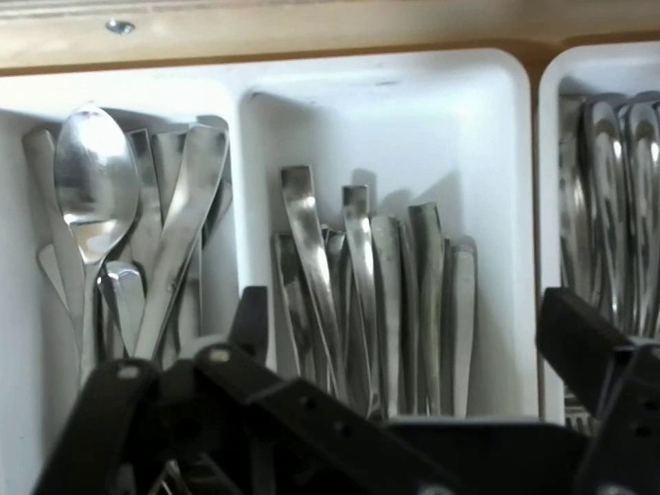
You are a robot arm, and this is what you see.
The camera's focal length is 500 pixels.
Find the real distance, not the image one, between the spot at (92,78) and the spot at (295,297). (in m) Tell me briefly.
The real-world distance between the spot at (92,78) and the spot at (295,297) is approximately 0.14 metres.
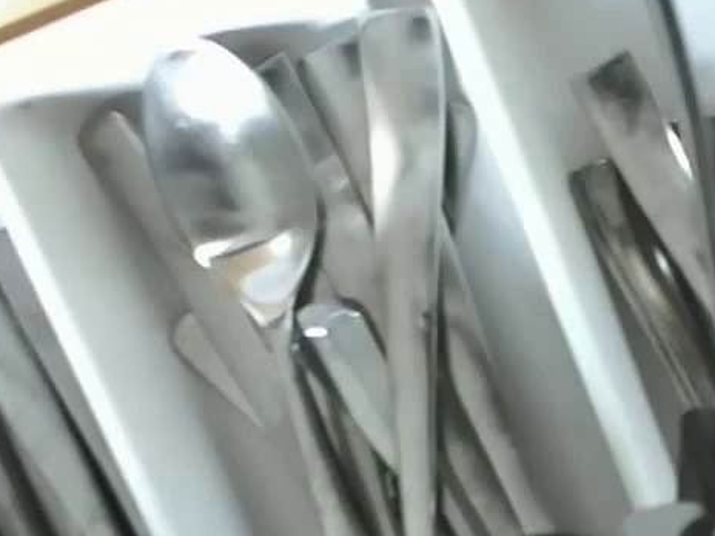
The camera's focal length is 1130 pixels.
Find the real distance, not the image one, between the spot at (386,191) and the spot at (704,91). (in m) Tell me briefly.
The real-world distance between the spot at (386,191) and the spot at (704,91) is approximately 0.09 metres.
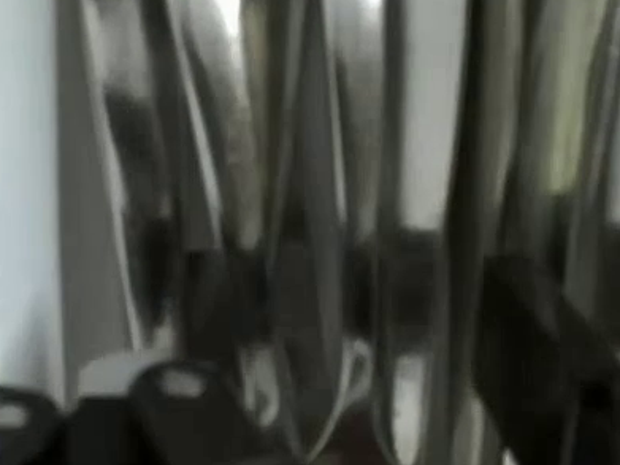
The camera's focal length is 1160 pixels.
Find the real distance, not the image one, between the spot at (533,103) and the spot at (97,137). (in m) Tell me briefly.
The real-world distance between the spot at (533,103) and the spot at (97,137) is approximately 0.07 metres.
